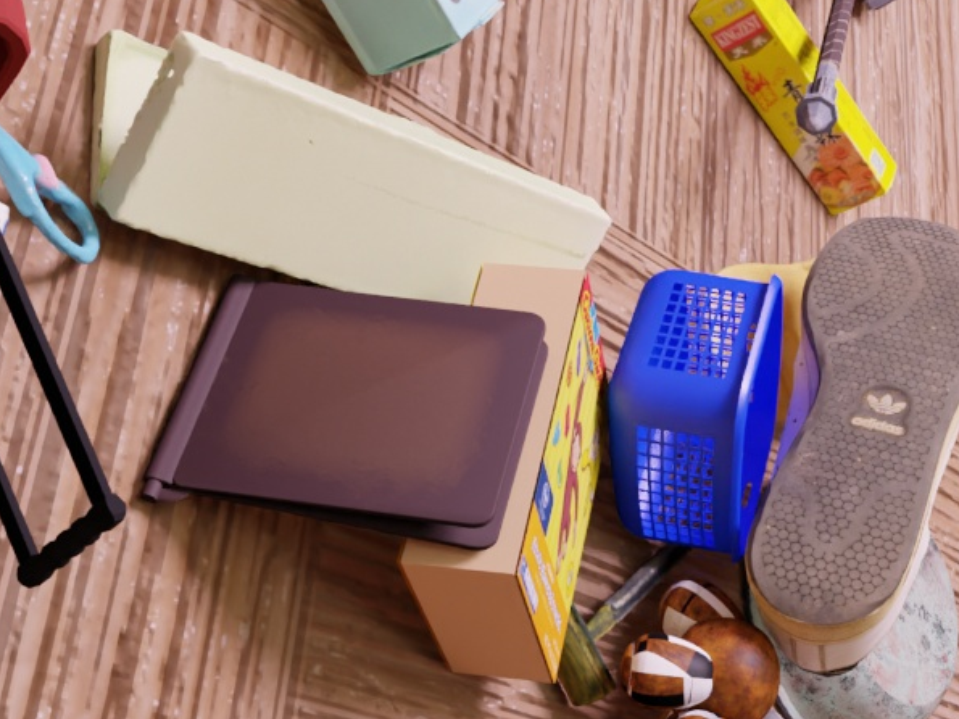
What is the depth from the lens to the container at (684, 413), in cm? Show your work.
Edges: (704, 272), (678, 545)
True size across the view ≈ 11.7 cm
Size in the image = √((704 − 678)² + (545 − 272)²) = 274 px
Focal length ≈ 1480 px
Distance from the camera = focal length × true size / size in the image = 1480 × 11.7 / 274 = 63.2 cm
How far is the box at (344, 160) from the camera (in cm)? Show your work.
Edges: (94, 65), (590, 262)
True size across the view ≈ 19.7 cm
Size in the image = √((590 − 94)² + (262 − 65)²) = 534 px
Distance from the camera = focal length × true size / size in the image = 1480 × 19.7 / 534 = 54.6 cm
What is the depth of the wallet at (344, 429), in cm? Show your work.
Edges: (184, 383), (527, 434)
True size across the view ≈ 11.6 cm
Size in the image = √((527 − 184)² + (434 − 383)²) = 347 px
Distance from the camera = focal length × true size / size in the image = 1480 × 11.6 / 347 = 49.5 cm
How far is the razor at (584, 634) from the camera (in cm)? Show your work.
Edges: (662, 545), (576, 706)
True size across the view ≈ 7.7 cm
Size in the image = √((662 − 576)² + (706 − 545)²) = 183 px
Distance from the camera = focal length × true size / size in the image = 1480 × 7.7 / 183 = 62.3 cm
